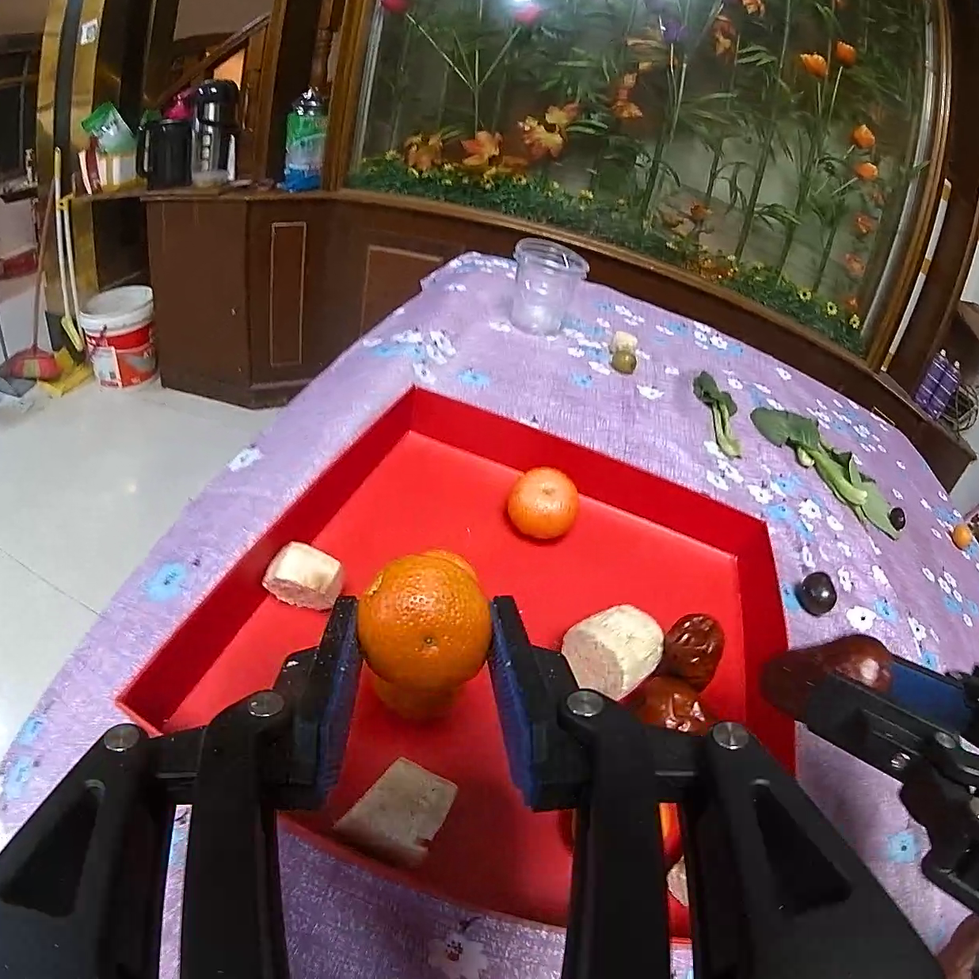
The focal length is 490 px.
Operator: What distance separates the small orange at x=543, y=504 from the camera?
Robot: 235 mm
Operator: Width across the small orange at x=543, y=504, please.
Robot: 36 mm
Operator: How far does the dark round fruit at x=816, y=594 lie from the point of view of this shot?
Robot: 228 mm
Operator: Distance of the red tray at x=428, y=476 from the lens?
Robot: 277 mm
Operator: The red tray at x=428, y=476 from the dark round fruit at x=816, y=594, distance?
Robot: 260 mm
